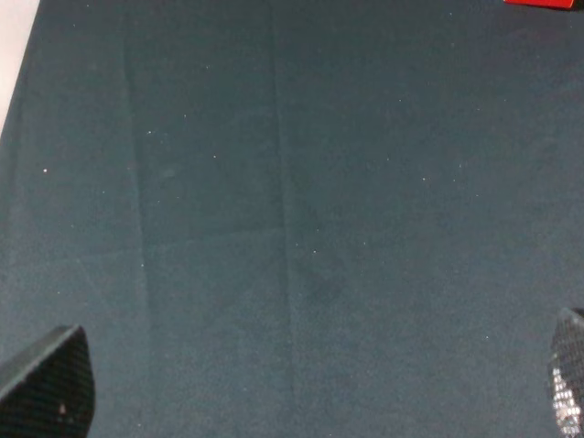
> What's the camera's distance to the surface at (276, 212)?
That's 391 millimetres.
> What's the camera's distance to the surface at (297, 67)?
That's 456 millimetres.
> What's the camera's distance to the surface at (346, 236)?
That's 378 millimetres.
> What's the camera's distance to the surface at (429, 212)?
That's 382 millimetres.
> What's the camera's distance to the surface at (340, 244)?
That's 375 millimetres.
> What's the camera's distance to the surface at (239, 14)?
That's 490 millimetres.
